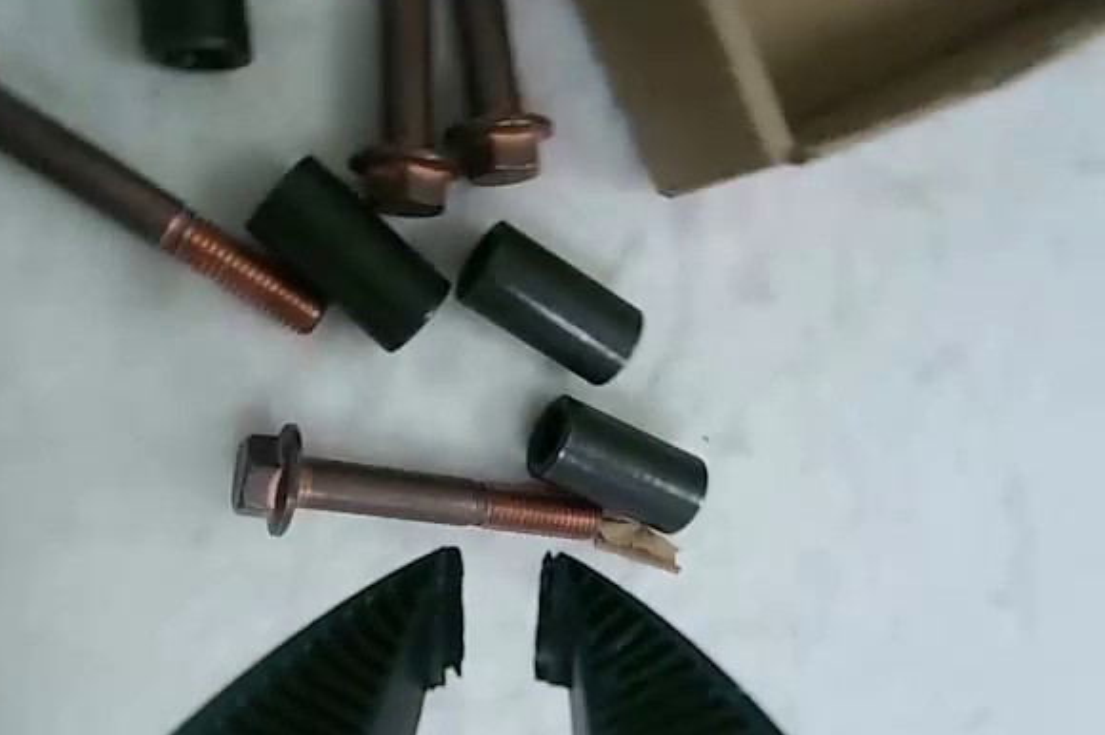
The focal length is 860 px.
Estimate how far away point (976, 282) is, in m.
0.216
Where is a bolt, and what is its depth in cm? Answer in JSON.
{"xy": [399, 492], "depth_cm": 16.8}
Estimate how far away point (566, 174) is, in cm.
18.3
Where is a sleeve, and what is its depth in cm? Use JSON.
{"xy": [618, 465], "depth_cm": 17.5}
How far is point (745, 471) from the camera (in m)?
0.204
